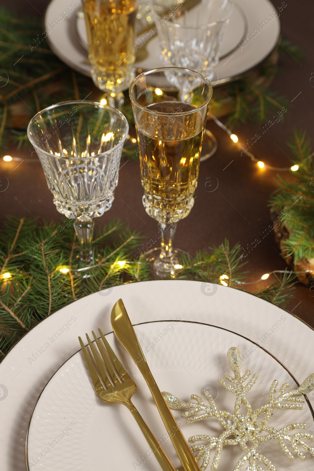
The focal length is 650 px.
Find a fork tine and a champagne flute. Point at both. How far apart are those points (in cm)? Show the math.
Fork tine: pixel (91, 370), depth ≈ 45.4 cm
Champagne flute: pixel (169, 149), depth ≈ 52.0 cm
Difference across the image ≈ 17.3 cm
Depth difference = 52.0 - 45.4 = 6.6 cm
Straight-line distance = √(difference across the image² + depth difference²) = √(17.3² + 6.6²) = 18.5 cm
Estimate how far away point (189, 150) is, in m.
0.526
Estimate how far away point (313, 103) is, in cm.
78.0
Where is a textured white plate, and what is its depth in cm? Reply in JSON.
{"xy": [226, 46], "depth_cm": 78.6}
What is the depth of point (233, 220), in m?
0.643
